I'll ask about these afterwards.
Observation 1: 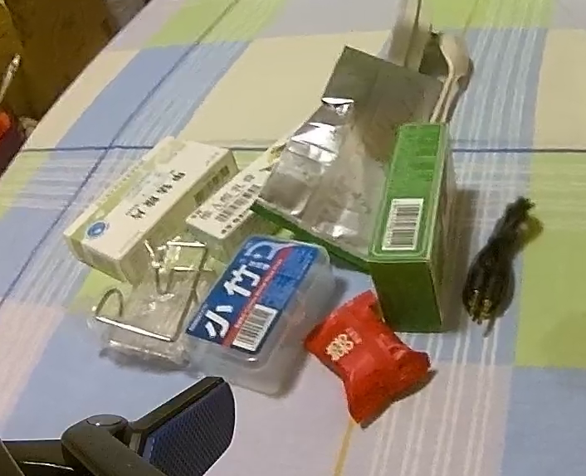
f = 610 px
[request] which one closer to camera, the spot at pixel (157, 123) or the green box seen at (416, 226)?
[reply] The green box seen at (416, 226)
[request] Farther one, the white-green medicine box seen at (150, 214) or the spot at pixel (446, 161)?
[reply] The white-green medicine box seen at (150, 214)
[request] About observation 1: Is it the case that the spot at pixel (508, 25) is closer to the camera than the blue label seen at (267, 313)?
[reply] No
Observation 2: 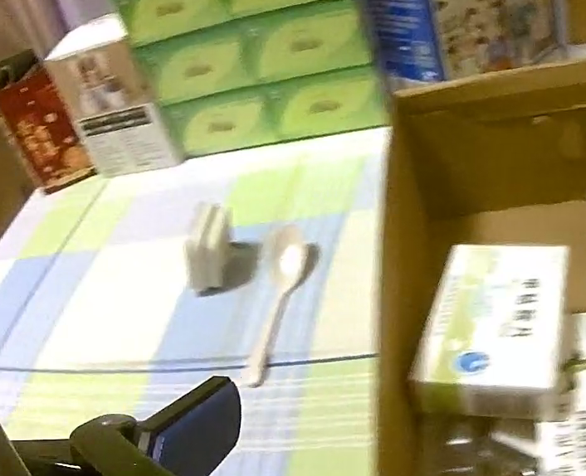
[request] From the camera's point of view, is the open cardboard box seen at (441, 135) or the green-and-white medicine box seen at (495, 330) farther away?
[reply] The open cardboard box
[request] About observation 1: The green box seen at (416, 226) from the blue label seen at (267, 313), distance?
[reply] 8.8 centimetres
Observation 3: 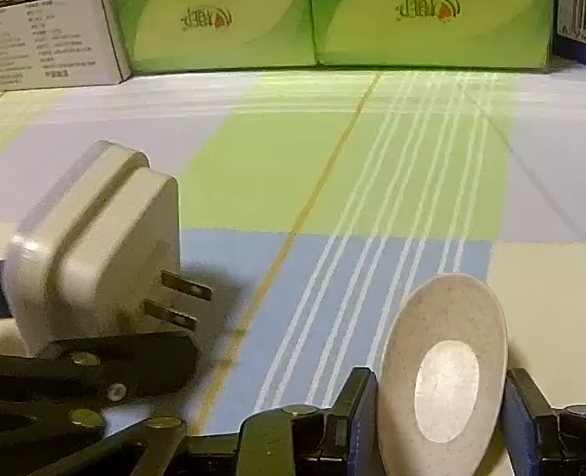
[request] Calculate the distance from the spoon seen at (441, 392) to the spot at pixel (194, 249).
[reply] 13.3 centimetres
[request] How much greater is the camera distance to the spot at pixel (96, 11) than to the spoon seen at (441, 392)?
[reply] 22.8 centimetres
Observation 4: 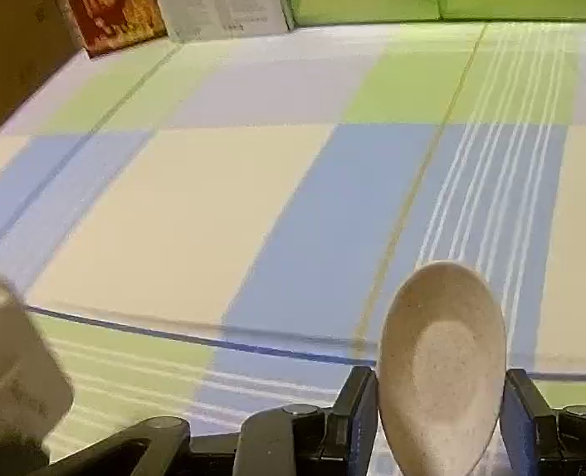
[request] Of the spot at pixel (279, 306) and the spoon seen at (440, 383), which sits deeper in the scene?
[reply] The spot at pixel (279, 306)
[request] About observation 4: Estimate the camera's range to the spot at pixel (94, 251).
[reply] 37.3 centimetres
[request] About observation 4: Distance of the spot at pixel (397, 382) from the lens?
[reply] 14.1 centimetres
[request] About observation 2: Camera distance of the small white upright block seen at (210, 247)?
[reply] 53.3 centimetres
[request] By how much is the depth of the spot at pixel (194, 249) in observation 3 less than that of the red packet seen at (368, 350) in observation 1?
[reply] 5.1 centimetres
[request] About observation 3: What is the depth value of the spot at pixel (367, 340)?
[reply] 19.2 centimetres
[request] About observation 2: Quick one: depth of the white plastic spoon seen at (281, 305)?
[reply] 52.0 centimetres
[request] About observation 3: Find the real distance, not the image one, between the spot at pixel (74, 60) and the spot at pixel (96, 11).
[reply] 4.1 centimetres
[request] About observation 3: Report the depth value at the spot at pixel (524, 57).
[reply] 31.0 centimetres
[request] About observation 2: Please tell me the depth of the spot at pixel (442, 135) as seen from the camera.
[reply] 47.1 centimetres
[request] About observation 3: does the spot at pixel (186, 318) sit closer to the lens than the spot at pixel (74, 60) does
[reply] Yes
